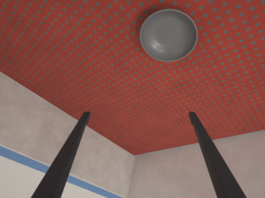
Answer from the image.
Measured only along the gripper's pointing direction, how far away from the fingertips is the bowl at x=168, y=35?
27.9 centimetres.
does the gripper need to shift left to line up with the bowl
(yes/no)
No.
